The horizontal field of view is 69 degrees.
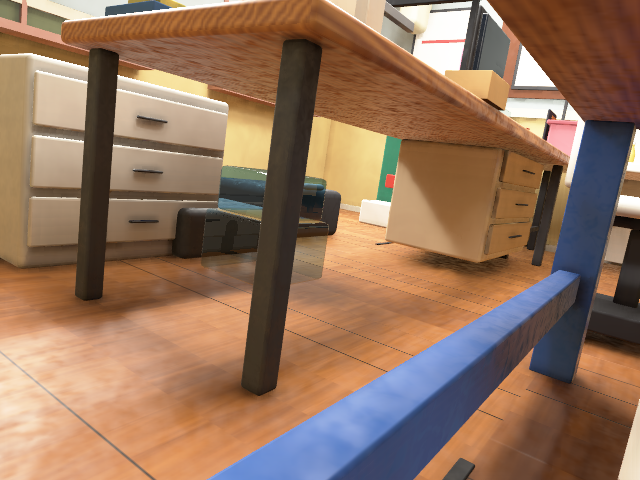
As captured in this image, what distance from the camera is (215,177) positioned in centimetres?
212.5

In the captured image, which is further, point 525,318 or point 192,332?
point 192,332

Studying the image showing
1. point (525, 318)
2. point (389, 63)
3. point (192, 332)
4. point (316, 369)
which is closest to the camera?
point (525, 318)

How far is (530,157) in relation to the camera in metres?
2.874

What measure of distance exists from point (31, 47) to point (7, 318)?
98.39 inches

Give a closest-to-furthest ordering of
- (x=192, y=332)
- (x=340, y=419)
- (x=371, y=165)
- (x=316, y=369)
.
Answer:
(x=340, y=419) < (x=316, y=369) < (x=192, y=332) < (x=371, y=165)

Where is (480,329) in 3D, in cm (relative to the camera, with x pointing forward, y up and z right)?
(63.5, -12.2, 21.9)

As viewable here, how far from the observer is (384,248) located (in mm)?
3096

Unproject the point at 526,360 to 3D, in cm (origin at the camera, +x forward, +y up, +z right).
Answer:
(140.0, -36.2, 62.0)

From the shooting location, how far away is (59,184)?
62.29 inches

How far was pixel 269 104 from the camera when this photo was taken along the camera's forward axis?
181.44 inches

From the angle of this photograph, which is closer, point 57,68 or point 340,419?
point 340,419

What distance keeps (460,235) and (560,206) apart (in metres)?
2.242

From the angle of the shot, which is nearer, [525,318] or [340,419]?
[340,419]

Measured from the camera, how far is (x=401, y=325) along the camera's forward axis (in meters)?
1.558

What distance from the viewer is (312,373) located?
1.109m

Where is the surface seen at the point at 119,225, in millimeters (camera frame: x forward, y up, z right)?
(1792, 56, -770)

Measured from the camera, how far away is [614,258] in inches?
147.06

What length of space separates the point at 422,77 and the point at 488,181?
4.703ft

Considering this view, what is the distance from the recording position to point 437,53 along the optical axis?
4.733 metres

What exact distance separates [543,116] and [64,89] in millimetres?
4006

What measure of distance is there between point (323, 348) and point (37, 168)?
1.096 m

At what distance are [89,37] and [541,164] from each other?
277.9 cm
